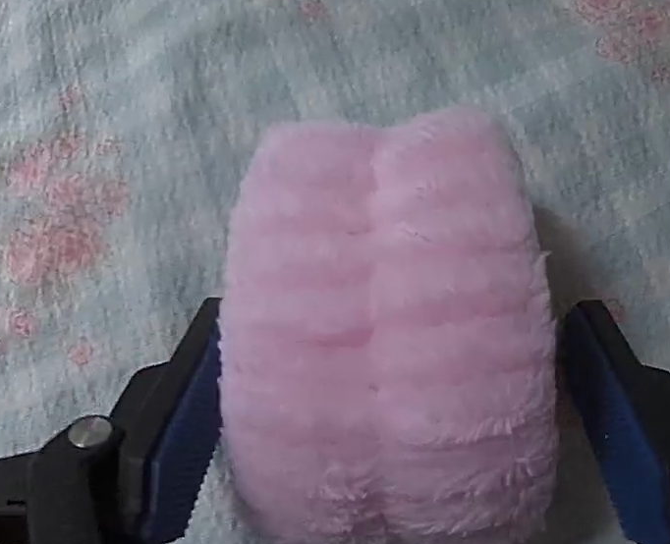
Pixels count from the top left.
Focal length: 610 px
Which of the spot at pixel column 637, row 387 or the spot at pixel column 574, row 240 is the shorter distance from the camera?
the spot at pixel column 637, row 387
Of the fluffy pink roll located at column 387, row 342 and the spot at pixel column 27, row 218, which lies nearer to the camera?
the fluffy pink roll located at column 387, row 342
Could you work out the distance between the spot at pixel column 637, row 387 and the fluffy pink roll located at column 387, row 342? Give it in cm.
4.0 centimetres
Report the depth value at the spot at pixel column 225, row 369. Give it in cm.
9.3 centimetres
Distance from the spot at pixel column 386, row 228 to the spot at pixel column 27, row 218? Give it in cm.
10.1 centimetres
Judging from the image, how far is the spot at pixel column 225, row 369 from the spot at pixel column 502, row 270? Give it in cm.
4.5 centimetres
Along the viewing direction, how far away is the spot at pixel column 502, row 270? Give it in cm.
8.4 centimetres
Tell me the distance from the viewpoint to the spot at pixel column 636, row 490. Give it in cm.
7.7 centimetres
